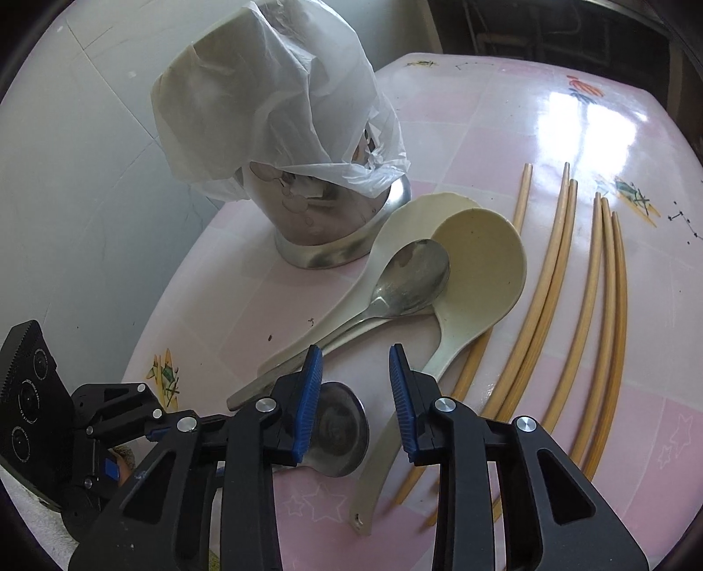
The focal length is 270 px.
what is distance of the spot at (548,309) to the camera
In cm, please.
11.6cm.

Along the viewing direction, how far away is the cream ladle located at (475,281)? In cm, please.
12.1cm.

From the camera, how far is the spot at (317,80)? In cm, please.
8.8cm.

